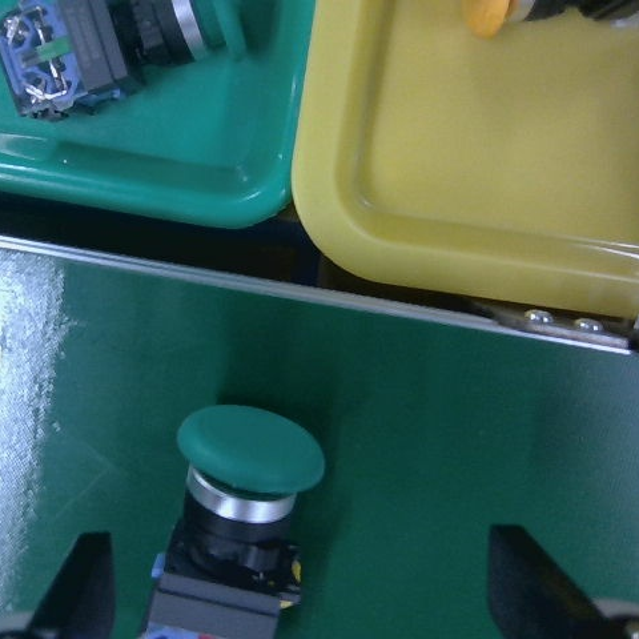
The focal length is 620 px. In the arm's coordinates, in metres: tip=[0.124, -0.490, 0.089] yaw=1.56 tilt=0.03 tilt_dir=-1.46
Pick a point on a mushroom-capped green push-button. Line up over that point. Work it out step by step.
Mushroom-capped green push-button: at (252, 449)
Going straight down, the gripper lands at: (294, 533)
Error right in the picture: about -0.011 m
Error up in the picture: about 0.024 m
Picture right, in the arm's axes = (cos(yaw), sin(yaw)) = (cos(1.56), sin(1.56)) = (0.011, 1.000)
Picture up, in the arm's axes = (-sin(yaw), cos(yaw)) = (-1.000, 0.011)
Move = error right * picture right + error up * picture up = -0.011 * (0.011, 1.000) + 0.024 * (-1.000, 0.011) = (-0.024, -0.011) m
Goal = tip + move = (0.124, -0.490) + (-0.024, -0.011) = (0.100, -0.501) m
Length of the move = sqrt((-0.024)^2 + (-0.011)^2) = 0.026 m
Lined up to begin with (within 0.02 m)? 0.026 >= 0.02, so no
